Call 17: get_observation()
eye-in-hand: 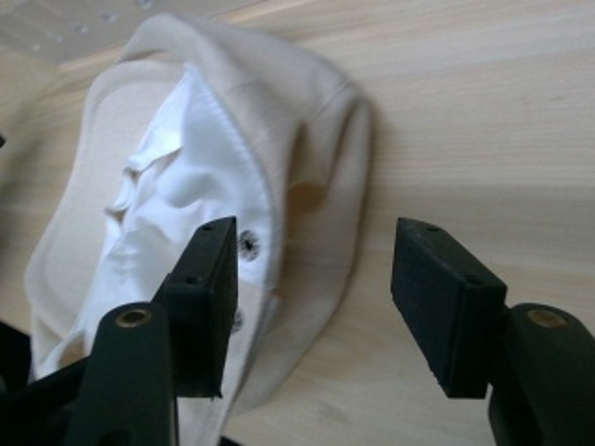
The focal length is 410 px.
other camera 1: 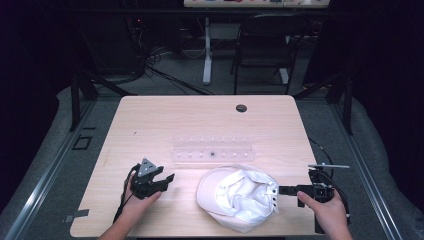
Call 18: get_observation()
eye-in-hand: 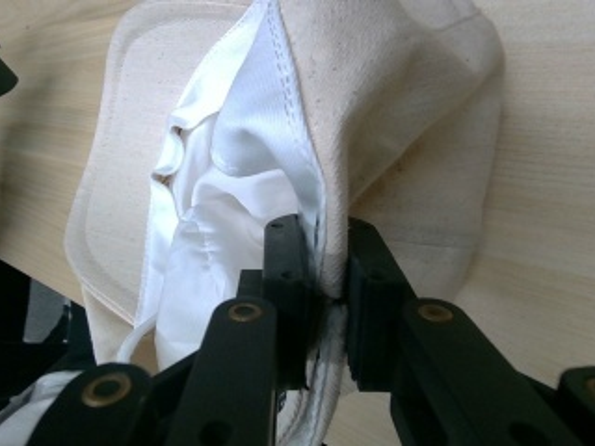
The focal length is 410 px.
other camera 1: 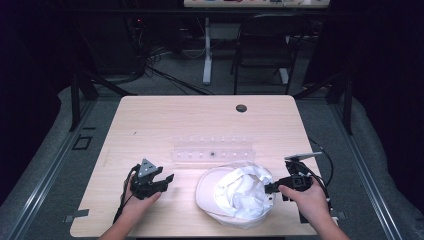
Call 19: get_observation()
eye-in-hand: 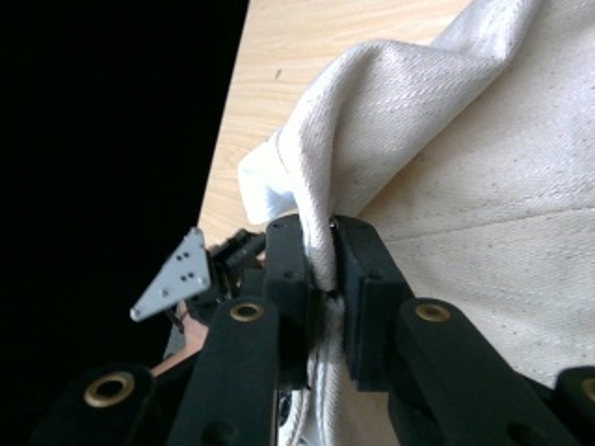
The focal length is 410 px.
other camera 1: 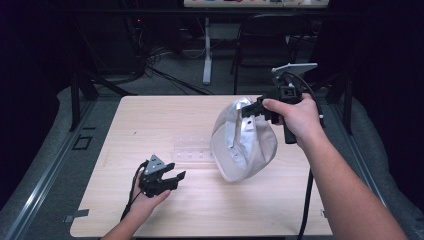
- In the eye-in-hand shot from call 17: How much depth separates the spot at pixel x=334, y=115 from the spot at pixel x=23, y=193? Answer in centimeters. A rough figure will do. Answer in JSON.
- {"result_cm": 21}
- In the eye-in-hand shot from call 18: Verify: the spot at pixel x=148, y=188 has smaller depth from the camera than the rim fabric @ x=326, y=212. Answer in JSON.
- {"result": false}
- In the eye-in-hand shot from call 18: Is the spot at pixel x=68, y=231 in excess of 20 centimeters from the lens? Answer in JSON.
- {"result": true}
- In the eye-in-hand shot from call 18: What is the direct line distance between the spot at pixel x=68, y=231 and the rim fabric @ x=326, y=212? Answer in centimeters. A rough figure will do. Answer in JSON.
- {"result_cm": 29}
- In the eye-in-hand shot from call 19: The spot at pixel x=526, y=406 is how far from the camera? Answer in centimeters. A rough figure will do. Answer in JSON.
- {"result_cm": 5}
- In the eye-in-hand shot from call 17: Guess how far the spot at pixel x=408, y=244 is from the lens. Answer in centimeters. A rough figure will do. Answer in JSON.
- {"result_cm": 9}
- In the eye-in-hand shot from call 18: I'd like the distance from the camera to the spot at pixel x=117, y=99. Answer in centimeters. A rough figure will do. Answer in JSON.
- {"result_cm": 28}
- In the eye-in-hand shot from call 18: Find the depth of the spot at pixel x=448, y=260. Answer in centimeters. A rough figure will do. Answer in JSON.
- {"result_cm": 16}
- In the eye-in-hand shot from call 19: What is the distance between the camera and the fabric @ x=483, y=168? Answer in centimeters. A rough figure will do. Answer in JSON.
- {"result_cm": 17}
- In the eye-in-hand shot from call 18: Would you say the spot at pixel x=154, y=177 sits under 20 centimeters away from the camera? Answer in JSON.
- {"result": false}
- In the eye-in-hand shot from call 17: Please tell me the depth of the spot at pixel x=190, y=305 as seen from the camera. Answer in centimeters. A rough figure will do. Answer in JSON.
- {"result_cm": 7}
